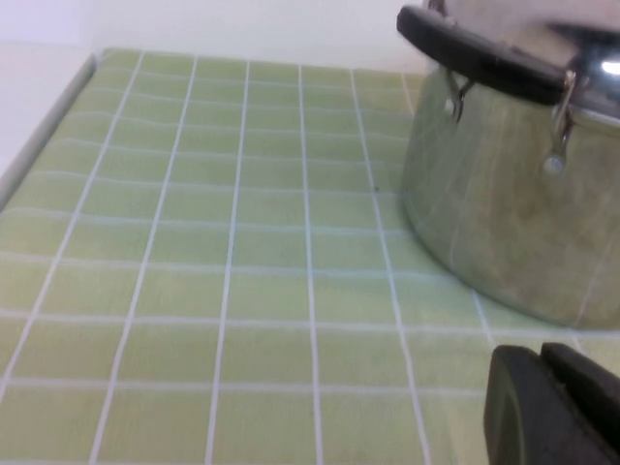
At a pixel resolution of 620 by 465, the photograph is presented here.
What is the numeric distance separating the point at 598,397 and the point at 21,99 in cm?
52.7

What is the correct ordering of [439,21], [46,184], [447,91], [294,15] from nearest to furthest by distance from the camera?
1. [439,21]
2. [447,91]
3. [46,184]
4. [294,15]

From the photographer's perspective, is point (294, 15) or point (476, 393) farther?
point (294, 15)

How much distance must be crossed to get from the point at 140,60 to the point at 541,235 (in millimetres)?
435

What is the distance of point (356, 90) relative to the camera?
57.9cm

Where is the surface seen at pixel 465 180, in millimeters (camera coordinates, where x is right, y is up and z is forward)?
(91, 34, 337)

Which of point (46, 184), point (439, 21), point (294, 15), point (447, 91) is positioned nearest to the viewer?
point (439, 21)

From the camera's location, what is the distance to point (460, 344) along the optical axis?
0.34 metres

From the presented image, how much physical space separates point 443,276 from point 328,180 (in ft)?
0.41

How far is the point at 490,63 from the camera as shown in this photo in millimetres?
235

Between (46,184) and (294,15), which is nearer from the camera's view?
(46,184)

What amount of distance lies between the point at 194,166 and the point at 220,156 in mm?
24

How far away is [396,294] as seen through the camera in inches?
14.38

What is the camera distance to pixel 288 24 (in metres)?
0.59

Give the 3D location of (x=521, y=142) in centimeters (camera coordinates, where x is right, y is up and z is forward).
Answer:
(10.8, 4.9, 29.6)

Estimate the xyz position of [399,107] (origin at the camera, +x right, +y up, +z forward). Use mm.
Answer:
(89, 128, 560)

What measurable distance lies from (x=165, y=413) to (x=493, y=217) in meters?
0.20

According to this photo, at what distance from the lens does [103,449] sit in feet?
0.89

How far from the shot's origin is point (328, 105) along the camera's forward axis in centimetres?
55.1

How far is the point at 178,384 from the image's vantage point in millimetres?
302

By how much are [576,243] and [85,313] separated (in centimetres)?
27.1

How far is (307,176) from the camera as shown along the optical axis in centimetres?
45.7
